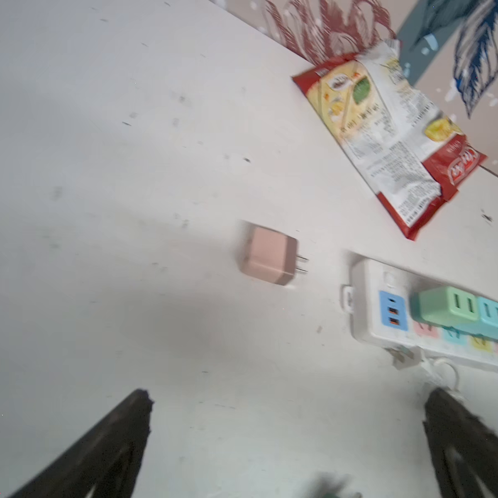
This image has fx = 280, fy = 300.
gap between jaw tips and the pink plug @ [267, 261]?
16.1 centimetres
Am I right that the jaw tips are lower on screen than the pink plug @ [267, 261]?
yes
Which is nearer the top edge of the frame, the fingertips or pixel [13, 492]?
the fingertips
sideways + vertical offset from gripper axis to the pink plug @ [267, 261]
left: 1.4 centimetres, then down: 3.8 centimetres
